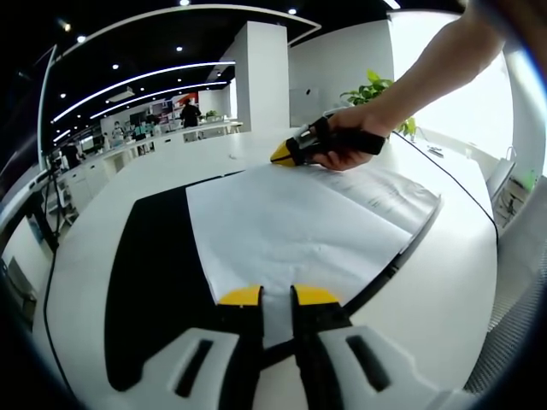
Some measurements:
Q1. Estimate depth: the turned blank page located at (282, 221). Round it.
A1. The distance between the lens and the turned blank page located at (282, 221) is 8 in.

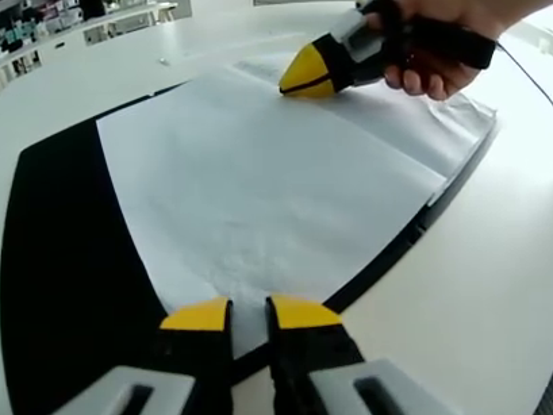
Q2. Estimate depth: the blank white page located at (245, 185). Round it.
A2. The distance between the lens and the blank white page located at (245, 185) is 7 in.

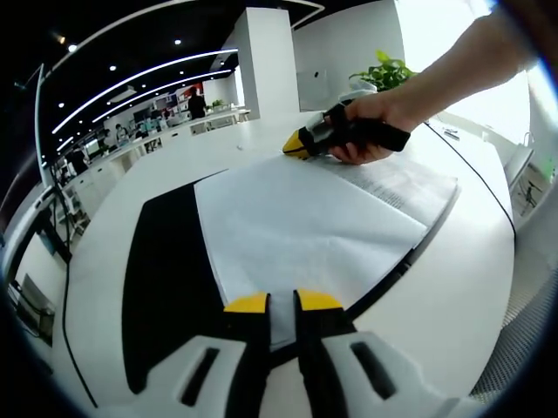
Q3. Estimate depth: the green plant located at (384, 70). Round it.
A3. The distance between the lens and the green plant located at (384, 70) is 22 in.

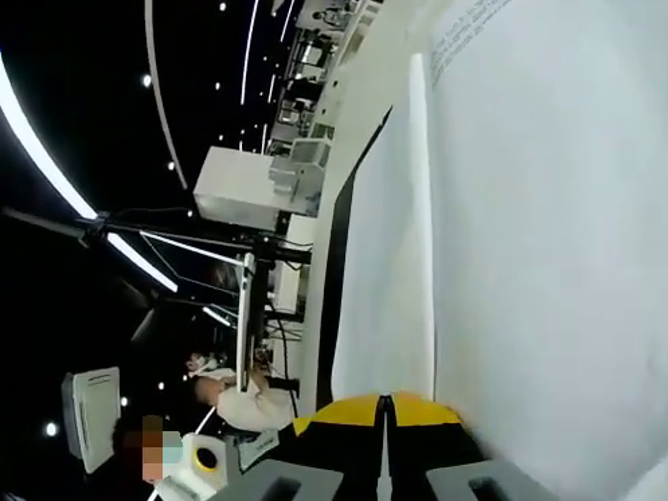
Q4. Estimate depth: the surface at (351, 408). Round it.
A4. The distance between the lens and the surface at (351, 408) is 4 in.

